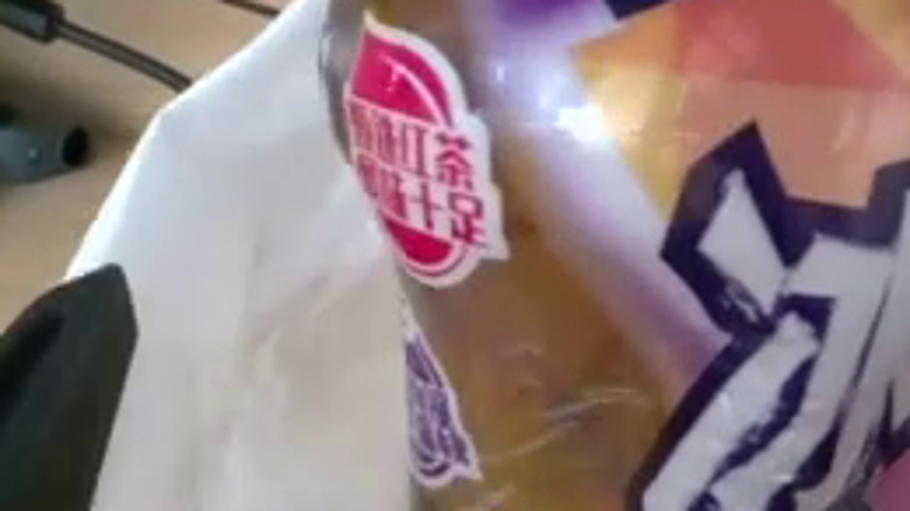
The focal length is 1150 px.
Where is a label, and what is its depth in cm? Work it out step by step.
Pixel: (414, 131)
Opposite edges: (363, 29), (475, 263)
Size in the image = sqrt((475 - 363)^2 + (263 - 29)^2) = 259 px
True size ≈ 1.8 cm
Distance = focal length * true size / size in the image = 1150 * 1.8 / 259 = 8.0 cm
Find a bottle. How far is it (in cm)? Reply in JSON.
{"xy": [726, 61], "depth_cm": 6.6}
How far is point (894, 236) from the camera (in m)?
0.071
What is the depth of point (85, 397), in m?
0.106
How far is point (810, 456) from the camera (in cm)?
7.8
